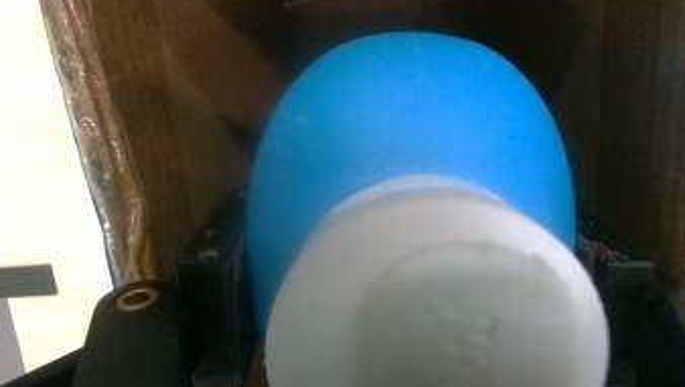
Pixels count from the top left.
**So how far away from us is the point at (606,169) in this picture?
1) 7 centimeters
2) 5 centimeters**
1

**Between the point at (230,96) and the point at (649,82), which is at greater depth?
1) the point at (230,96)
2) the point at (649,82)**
1

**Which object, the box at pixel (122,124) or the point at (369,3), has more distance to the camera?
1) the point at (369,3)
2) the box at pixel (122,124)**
1

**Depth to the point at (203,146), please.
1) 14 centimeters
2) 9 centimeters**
2

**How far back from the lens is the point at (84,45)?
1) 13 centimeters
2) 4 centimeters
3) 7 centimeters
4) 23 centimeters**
3

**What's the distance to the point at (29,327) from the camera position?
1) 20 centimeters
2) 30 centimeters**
2

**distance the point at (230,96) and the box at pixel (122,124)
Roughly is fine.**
4 centimeters

